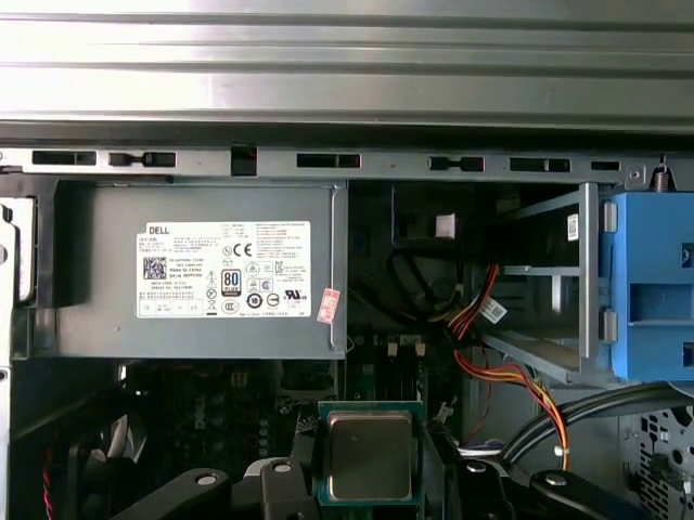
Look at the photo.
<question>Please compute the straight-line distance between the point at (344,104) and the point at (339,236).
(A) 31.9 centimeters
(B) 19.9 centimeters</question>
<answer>B</answer>
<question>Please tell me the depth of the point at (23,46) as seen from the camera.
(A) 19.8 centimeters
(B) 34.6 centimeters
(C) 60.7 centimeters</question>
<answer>B</answer>
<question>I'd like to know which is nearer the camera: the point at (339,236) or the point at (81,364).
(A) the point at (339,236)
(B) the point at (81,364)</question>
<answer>A</answer>
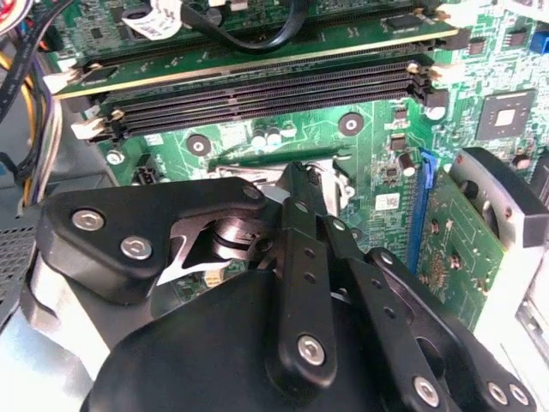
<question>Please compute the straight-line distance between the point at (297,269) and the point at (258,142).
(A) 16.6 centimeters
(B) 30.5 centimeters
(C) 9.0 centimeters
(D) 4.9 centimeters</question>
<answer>C</answer>
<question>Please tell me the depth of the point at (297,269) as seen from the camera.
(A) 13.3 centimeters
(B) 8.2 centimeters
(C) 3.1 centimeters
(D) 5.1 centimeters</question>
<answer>B</answer>
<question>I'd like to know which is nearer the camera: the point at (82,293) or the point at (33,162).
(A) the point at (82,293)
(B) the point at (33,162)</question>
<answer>A</answer>
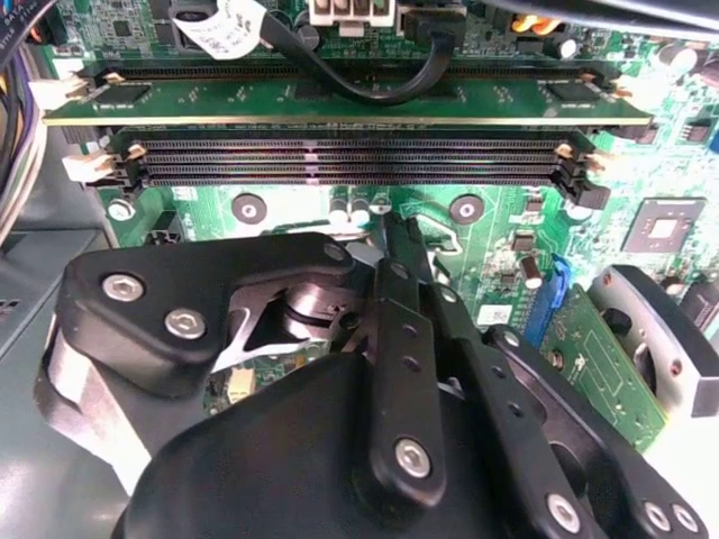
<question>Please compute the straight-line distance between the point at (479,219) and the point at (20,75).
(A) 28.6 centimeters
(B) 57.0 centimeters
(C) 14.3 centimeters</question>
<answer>C</answer>
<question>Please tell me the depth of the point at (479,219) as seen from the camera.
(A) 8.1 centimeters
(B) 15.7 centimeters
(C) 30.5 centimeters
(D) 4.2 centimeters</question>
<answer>B</answer>
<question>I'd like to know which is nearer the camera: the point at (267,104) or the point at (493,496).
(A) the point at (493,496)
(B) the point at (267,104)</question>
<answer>A</answer>
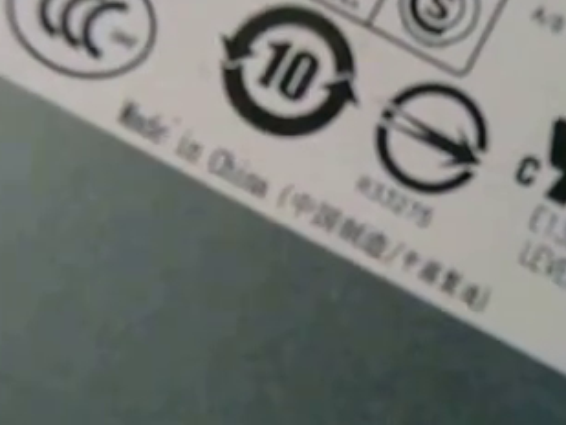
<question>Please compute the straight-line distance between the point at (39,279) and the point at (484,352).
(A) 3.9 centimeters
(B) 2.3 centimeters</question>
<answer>B</answer>
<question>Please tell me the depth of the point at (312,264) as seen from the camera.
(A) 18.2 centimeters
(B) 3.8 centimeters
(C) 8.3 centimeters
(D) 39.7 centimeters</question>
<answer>B</answer>
